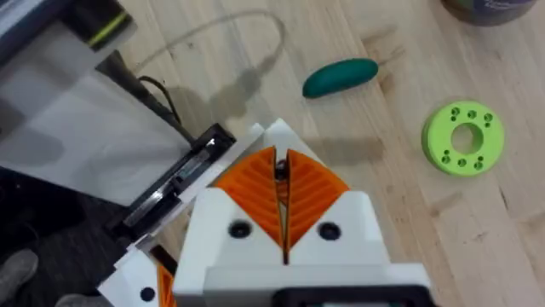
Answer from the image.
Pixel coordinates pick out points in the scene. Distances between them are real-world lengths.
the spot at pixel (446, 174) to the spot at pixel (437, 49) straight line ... 15.4 cm
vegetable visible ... Yes
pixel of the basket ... Not in the image
